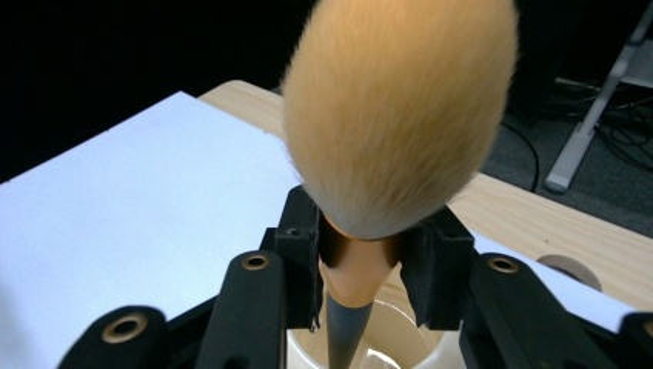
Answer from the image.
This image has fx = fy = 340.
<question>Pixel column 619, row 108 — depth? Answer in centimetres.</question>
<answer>124.4 cm</answer>
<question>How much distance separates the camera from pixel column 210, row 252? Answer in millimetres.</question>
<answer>299 mm</answer>
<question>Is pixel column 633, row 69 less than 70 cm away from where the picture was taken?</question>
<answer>nope</answer>
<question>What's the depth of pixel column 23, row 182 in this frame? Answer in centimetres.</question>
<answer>40.3 cm</answer>
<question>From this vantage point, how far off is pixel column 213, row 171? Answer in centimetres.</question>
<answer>37.9 cm</answer>
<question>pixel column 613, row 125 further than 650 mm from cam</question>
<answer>yep</answer>
